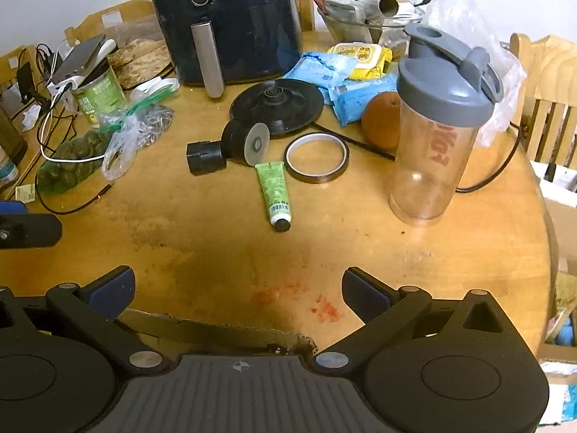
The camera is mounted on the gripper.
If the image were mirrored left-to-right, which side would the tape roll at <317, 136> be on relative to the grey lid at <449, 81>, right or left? right
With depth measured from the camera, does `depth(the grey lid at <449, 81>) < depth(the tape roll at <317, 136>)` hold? yes
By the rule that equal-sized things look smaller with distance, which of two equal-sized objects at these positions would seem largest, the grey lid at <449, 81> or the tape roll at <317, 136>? the grey lid
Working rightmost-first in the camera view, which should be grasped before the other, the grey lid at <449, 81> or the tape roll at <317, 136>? the grey lid
